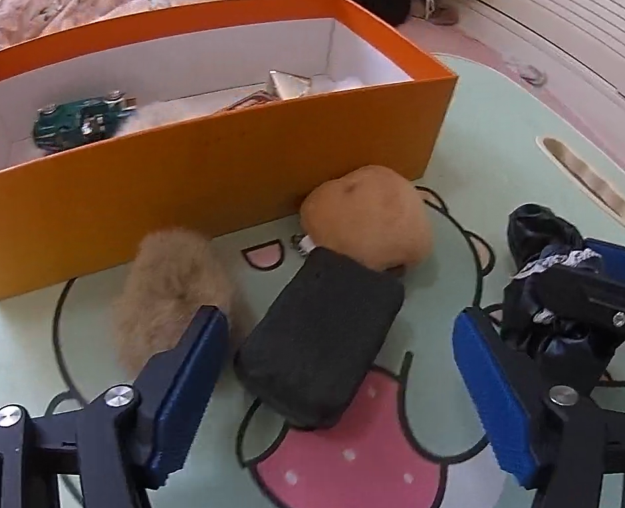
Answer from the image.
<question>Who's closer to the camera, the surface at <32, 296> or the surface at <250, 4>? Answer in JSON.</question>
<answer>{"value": "surface at <32, 296>"}</answer>
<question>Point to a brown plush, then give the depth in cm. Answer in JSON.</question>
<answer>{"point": [366, 221], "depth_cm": 16.2}</answer>
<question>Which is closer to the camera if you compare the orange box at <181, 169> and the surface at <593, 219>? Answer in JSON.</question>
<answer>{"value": "orange box at <181, 169>"}</answer>
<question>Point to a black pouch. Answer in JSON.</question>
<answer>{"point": [320, 349]}</answer>
